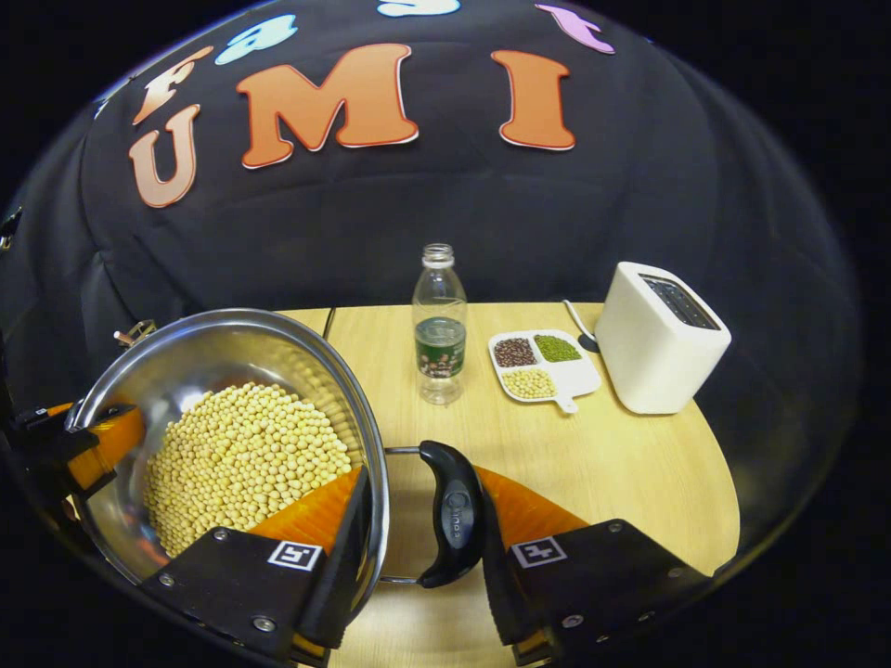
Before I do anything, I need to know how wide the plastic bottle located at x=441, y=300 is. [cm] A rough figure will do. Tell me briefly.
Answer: Probably around 5 centimetres.
